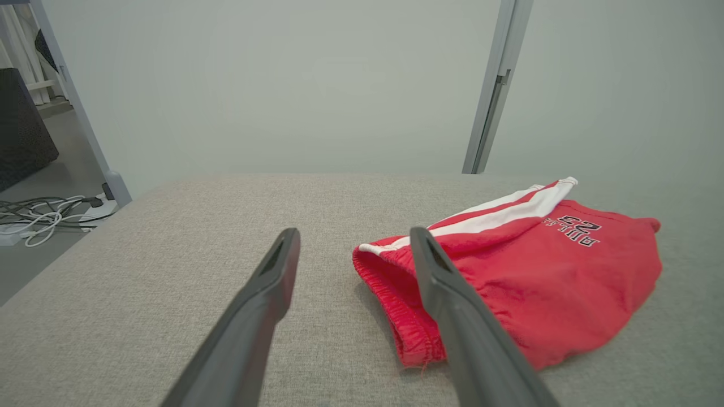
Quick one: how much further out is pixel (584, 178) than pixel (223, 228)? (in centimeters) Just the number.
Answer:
48.4
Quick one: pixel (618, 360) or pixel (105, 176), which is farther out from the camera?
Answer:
pixel (105, 176)
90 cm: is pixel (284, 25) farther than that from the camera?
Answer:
Nope
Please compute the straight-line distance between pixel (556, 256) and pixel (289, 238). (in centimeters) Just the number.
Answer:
24.5
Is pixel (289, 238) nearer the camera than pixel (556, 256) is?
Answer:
Yep
